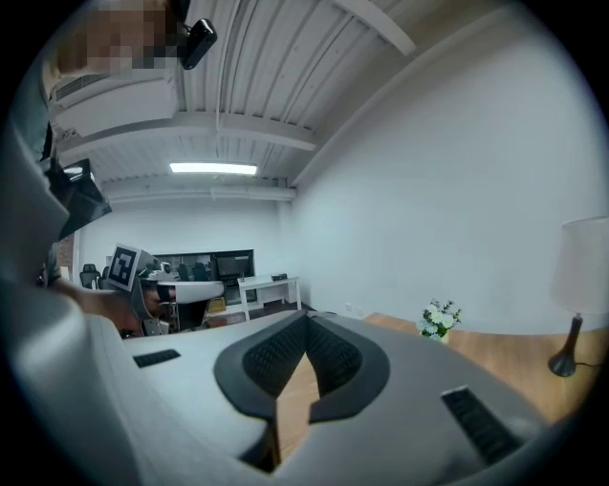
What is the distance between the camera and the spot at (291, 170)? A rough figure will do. 2.4 meters
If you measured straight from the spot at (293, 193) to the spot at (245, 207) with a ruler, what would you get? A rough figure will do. 1.0 meters
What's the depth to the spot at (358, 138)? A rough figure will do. 1.2 meters
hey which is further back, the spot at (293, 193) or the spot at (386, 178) The spot at (293, 193)
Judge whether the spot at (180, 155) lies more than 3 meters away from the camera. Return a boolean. False
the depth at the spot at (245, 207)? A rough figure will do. 2.8 meters
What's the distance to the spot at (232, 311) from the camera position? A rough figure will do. 2.5 meters
